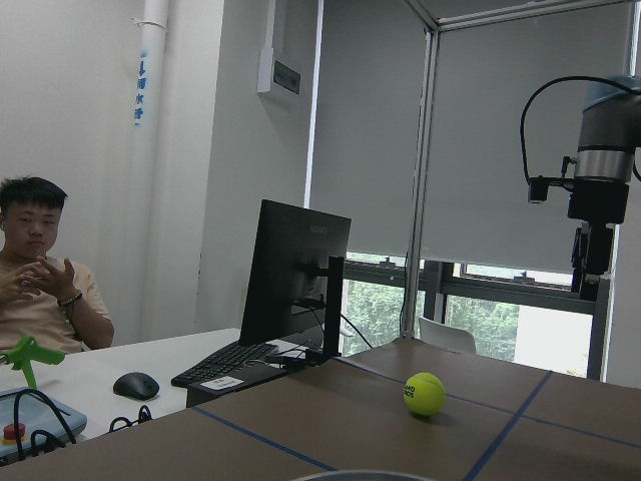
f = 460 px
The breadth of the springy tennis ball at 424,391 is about 2.6 in.
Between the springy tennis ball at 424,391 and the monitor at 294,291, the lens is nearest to the springy tennis ball.
